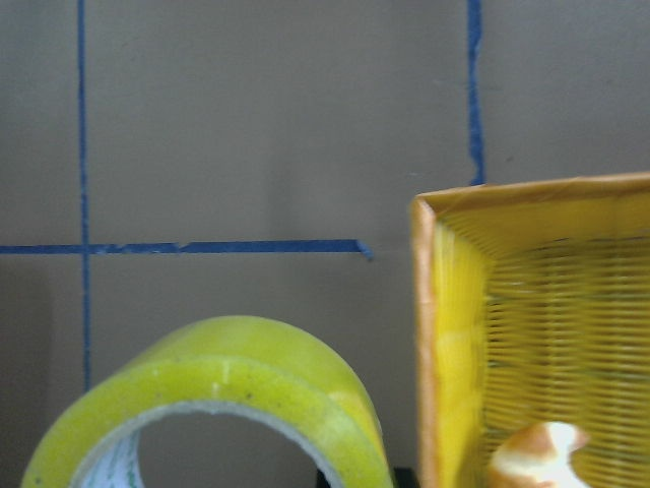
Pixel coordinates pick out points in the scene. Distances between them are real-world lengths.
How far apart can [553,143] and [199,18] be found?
0.32m

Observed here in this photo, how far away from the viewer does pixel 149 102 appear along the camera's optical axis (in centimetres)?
45.5

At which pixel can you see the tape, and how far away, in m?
(230,391), 0.111 m

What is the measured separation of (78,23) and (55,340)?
0.34m

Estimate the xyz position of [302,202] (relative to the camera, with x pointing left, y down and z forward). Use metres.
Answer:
(0.020, -0.032, 0.384)

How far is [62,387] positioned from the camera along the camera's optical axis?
0.51m

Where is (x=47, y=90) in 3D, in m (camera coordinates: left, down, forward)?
(0.309, -0.168, 0.519)

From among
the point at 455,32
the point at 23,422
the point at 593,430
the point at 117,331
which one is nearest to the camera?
the point at 593,430

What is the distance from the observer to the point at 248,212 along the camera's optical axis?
1.333ft

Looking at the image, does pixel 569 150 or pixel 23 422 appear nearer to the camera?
pixel 569 150

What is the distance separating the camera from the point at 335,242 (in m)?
0.37

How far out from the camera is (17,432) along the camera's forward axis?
21.14 inches

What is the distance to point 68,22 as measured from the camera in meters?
0.51

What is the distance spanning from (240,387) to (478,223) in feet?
0.67

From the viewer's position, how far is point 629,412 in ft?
0.92

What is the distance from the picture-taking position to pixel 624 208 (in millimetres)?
250

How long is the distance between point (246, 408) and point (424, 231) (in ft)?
0.60

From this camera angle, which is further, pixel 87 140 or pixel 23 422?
pixel 23 422
